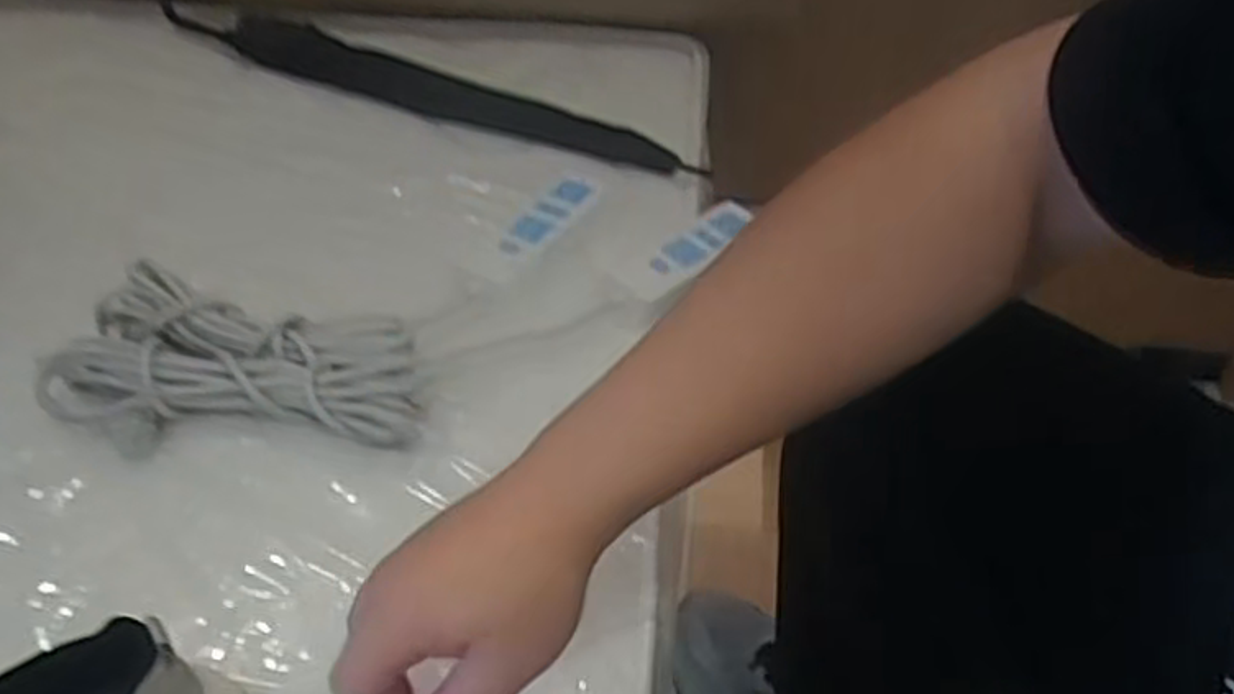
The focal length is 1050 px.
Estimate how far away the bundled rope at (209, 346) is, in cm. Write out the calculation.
Edges: (56, 350), (421, 434)
Actual span: about 28.3 cm
Apparent span = sqrt((421 - 56)^2 + (434 - 350)^2) = 375 px
Depth = focal length * actual span / apparent span = 1050 * 28.3 / 375 = 79.2 cm
